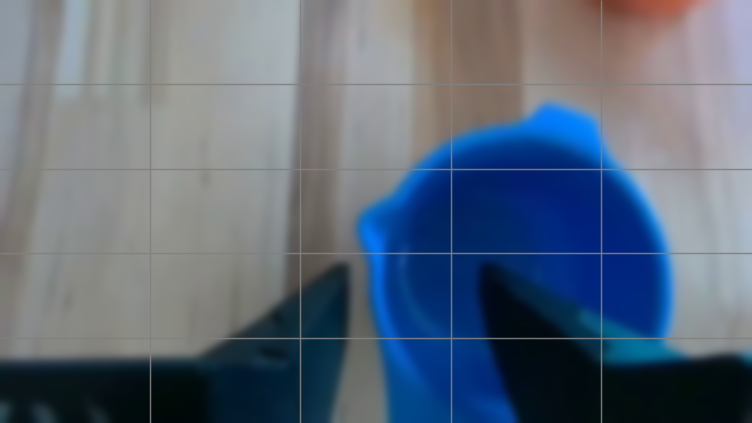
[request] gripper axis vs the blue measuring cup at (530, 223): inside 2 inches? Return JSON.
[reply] {"answer": true}
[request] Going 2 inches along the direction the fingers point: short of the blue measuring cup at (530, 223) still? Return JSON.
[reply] {"answer": false}
